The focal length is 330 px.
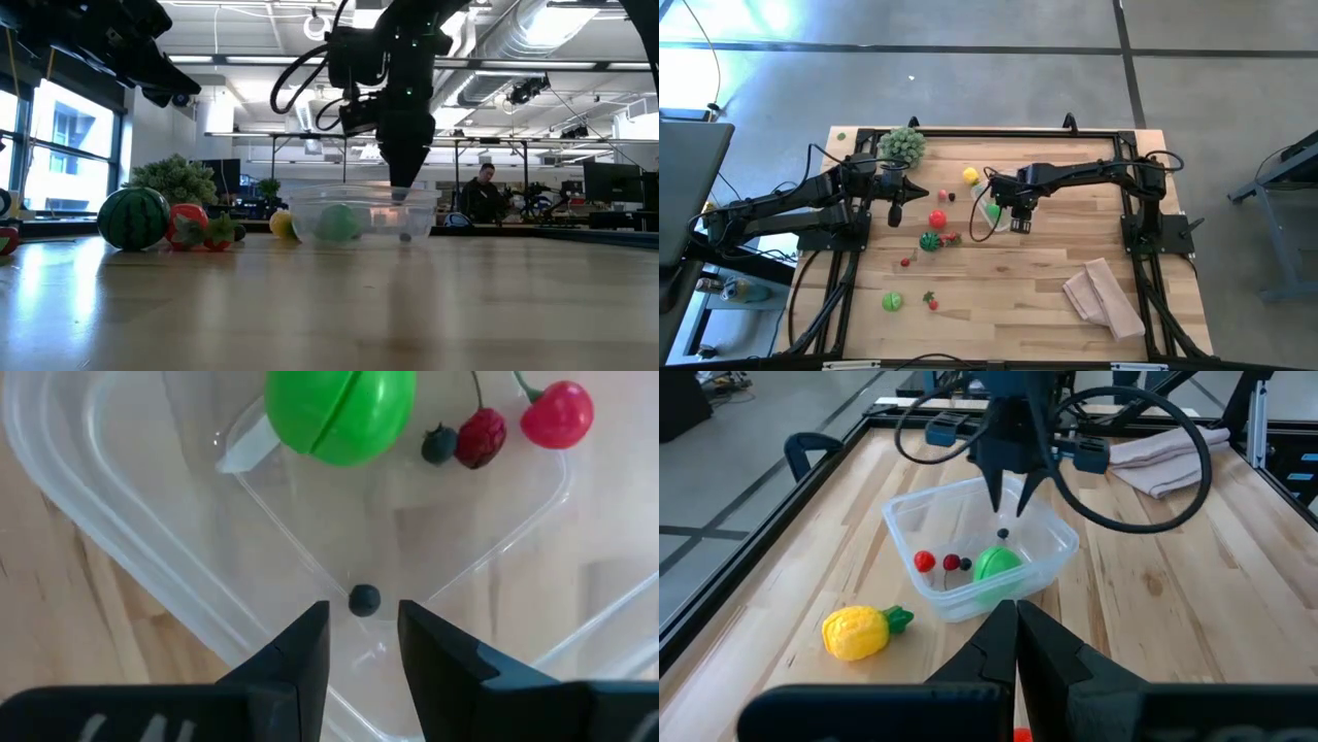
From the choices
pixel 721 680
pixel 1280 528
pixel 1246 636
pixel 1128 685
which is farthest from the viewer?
pixel 1280 528

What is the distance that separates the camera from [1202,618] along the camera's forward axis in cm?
34.6

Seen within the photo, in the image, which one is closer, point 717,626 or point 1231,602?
point 717,626

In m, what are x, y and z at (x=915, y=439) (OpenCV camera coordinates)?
(-0.149, -0.238, 0.660)

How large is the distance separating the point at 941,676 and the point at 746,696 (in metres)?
0.315

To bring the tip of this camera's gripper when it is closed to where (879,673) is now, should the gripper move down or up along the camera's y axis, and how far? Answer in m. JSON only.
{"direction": "down", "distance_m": 0.083}

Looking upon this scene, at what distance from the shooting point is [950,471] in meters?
0.566

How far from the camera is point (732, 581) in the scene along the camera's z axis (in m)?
0.370

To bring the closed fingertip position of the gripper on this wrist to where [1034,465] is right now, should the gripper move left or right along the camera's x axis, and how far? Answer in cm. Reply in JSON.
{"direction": "right", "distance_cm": 3.2}

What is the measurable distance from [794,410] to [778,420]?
25.6 cm

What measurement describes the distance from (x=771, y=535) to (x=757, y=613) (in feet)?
0.410

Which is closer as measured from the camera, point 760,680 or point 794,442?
point 760,680

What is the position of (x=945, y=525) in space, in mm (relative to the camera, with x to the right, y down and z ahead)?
(-61, -46, 444)

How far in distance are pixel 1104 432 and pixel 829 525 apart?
1.773 ft

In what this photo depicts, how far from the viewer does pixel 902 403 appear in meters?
0.776

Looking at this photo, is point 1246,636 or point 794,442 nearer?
point 1246,636

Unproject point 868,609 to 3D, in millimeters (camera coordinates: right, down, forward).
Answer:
(-112, 46, 305)

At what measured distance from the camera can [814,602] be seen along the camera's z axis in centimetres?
35.7

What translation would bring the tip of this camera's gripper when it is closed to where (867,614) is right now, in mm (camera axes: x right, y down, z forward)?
(-121, 30, 190)

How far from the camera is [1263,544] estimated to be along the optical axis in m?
0.431

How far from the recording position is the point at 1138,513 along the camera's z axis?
0.478 meters

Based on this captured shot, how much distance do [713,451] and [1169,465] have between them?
11.302 feet

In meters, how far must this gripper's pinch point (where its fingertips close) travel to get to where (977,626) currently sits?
0.233

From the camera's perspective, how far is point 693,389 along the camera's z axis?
3124 millimetres

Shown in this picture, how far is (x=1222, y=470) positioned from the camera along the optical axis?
57.3 centimetres

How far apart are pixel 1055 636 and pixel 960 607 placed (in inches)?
9.55

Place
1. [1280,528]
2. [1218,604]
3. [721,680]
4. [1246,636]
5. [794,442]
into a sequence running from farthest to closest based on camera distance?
[794,442] > [1280,528] > [1218,604] > [1246,636] > [721,680]
